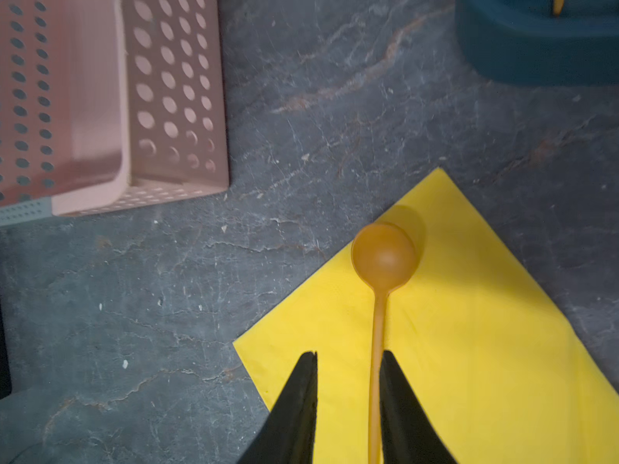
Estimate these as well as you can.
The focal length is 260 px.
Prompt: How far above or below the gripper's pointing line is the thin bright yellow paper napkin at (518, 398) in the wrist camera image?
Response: down: 68 millimetres

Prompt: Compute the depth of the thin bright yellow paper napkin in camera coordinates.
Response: 152 millimetres

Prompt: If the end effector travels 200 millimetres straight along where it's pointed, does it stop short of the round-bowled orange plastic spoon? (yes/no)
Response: no

